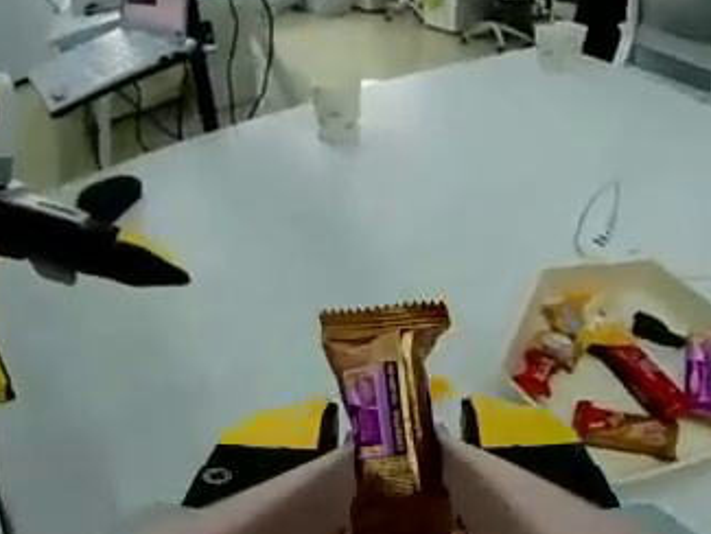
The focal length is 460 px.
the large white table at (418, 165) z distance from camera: 55.1 centimeters
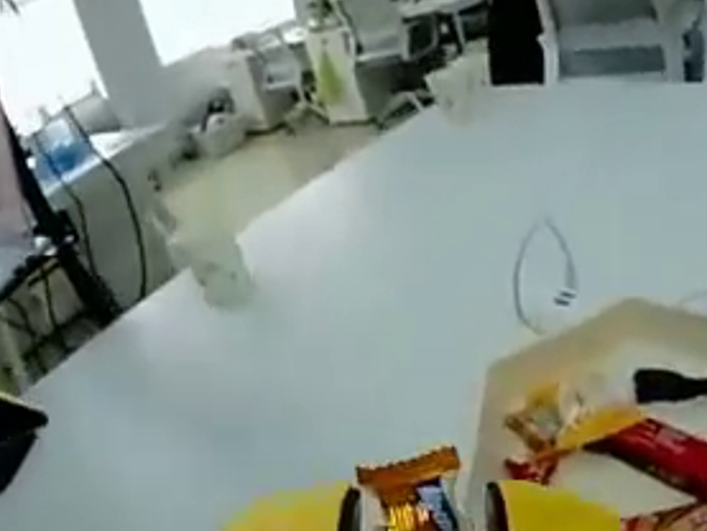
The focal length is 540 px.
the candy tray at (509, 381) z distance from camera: 32.4 centimeters
